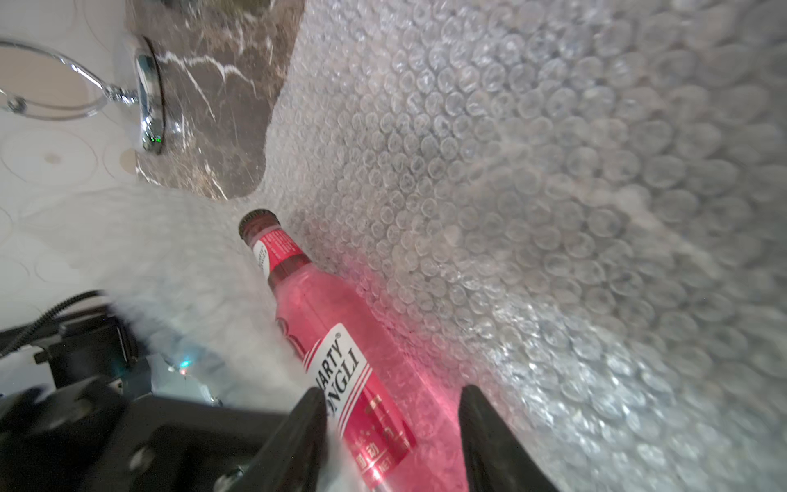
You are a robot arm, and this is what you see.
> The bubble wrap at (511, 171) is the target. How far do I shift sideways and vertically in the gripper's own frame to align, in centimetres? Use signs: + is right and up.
[5.0, 6.1]
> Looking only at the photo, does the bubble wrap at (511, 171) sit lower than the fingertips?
no
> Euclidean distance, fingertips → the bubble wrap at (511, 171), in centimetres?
9.7
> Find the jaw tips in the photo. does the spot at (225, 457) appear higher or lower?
lower
